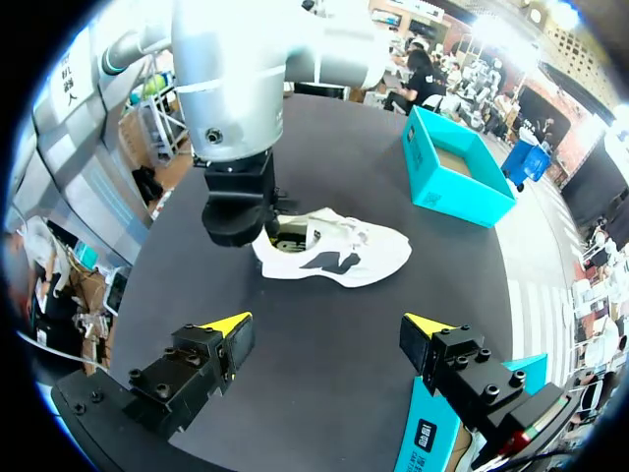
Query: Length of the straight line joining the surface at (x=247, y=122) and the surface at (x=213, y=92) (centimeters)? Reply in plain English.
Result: The distance of the surface at (x=247, y=122) from the surface at (x=213, y=92) is about 3.9 cm.
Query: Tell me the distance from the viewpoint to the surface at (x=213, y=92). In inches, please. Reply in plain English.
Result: In this image, the depth of the surface at (x=213, y=92) is roughly 4.1 in.
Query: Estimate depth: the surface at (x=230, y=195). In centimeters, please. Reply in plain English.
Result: The surface at (x=230, y=195) appears at a camera distance of 20.6 cm.
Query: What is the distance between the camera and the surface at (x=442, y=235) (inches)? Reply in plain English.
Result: In this image, the depth of the surface at (x=442, y=235) is roughly 18.5 in.
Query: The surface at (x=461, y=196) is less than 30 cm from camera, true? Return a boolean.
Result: False
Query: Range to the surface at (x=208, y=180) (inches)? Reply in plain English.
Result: The depth of the surface at (x=208, y=180) is 7.4 in.
